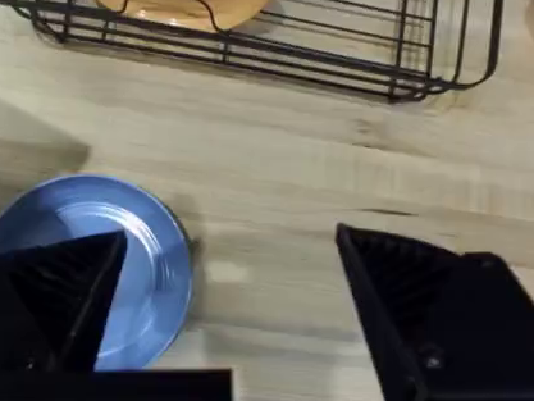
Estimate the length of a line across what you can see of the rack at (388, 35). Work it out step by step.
Actual size ~ 37.7 cm
Opposite edges: (50, 37), (498, 37)
Size in the image = 498 - 50 = 448 px
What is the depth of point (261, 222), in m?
0.427
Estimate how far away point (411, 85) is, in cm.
45.3
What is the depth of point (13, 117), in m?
0.421
